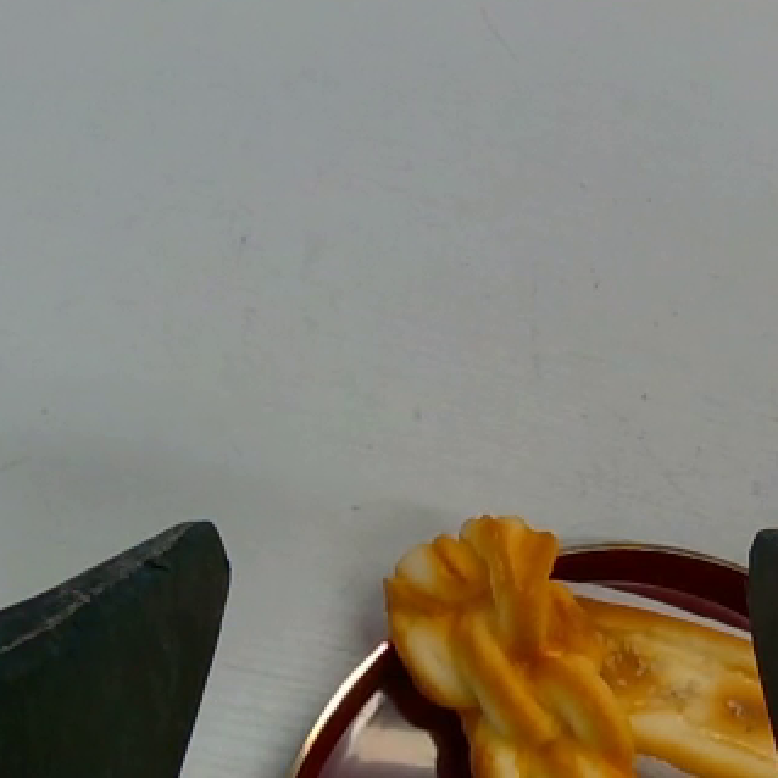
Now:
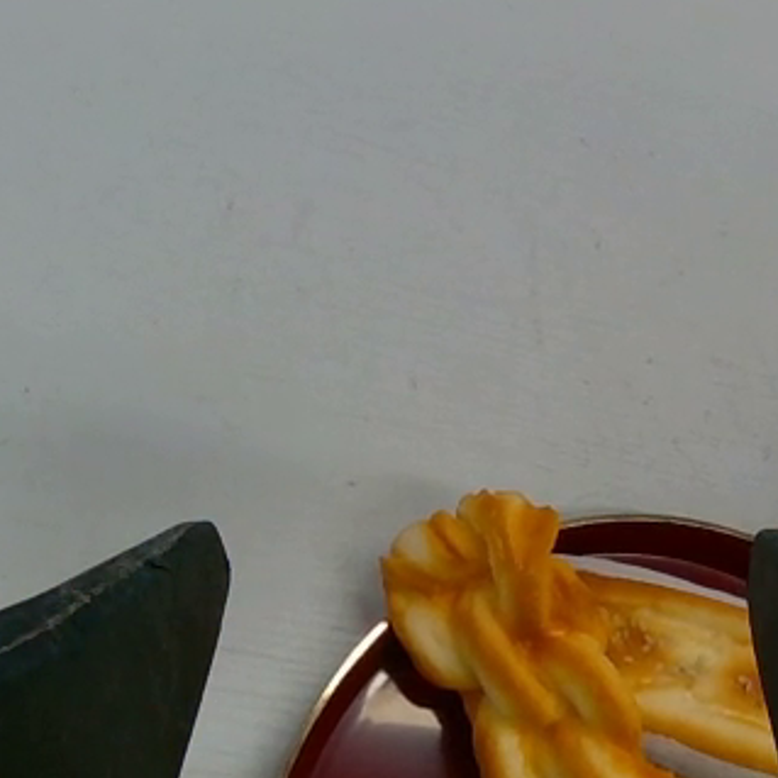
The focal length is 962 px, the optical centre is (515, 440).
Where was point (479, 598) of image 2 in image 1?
[479, 620]
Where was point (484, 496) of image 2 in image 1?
[486, 520]
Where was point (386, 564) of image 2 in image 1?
[390, 585]
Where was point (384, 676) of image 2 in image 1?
[383, 696]
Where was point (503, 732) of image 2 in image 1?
[500, 751]
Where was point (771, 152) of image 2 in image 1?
[764, 200]
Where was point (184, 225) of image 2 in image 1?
[199, 257]
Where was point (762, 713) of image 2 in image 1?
[756, 731]
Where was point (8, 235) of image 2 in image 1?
[31, 262]
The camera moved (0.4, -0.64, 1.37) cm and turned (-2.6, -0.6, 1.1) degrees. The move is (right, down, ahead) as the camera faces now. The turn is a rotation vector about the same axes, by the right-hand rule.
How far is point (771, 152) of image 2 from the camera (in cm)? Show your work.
Match in image 1: (764, 200)
Lens distortion: small
Without the rotation = (764, 200) rotated by (2.6, 0.6, -1.1) degrees = (773, 147)
Shift in y = 147 - 152 = -5 px, too small to triangulate
Depth by eye ~ 51.7 cm
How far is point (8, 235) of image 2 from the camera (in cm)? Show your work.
Match in image 1: (31, 262)
Lens distortion: small
Without the rotation = (31, 262) rotated by (2.6, 0.6, -1.1) degrees = (35, 227)
Shift in x = 35 - 8 = 27 px
Pixels from centre = 35 - 515 = -480 px
Depth = (focal length * move right - pixels from centre * move ahead) / shift = (962 * 0.4 - (-480) * 1.37) / 27 = (384.8 - (-657.6)) / 27 = 1042.4 / 27 = 38.6 cm
